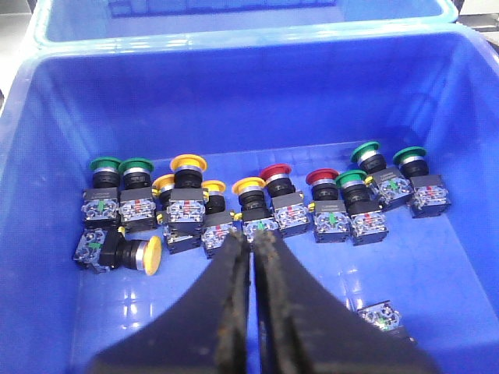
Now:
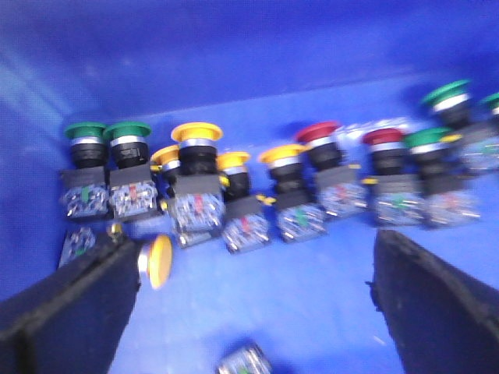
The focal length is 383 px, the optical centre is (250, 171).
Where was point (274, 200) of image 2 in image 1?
[241, 215]
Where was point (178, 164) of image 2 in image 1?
[172, 187]
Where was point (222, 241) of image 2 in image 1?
[201, 247]
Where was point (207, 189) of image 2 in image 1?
[194, 197]
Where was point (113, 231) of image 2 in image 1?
[119, 231]
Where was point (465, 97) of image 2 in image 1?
[377, 151]
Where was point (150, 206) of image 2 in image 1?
[148, 215]
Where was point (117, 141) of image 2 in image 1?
[128, 171]
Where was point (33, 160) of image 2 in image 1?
[70, 174]
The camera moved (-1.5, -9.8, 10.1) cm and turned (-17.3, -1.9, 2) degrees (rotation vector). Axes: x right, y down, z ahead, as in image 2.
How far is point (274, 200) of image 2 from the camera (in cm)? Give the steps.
In image 1: (241, 215)
Lens distortion: small
Corrected for the turn = (241, 215) rotated by (17.3, 1.9, -2) degrees = (253, 98)
Disparity in y = 98 - 200 = -102 px
Pixels from centre = 98 - 171 = -73 px
Depth = (focal length × move down - pixels from centre × move ahead) / disparity = (383 × (-9.8) - (-73) × 10.1) / (-102) = (-3753.4 - (-737.3)) / (-102) = -3016.1 / (-102) = 29.6 cm
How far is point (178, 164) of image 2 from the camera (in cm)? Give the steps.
In image 1: (172, 187)
Lens distortion: small
Corrected for the turn = (172, 187) rotated by (17.3, 1.9, -2) degrees = (181, 72)
Disparity in y = 72 - 164 = -92 px
Pixels from centre = 72 - 171 = -99 px
Depth = (focal length × move down - pixels from centre × move ahead) / disparity = (383 × (-9.8) - (-99) × 10.1) / (-92) = (-3753.4 - (-999.9)) / (-92) = -2753.5 / (-92) = 29.9 cm
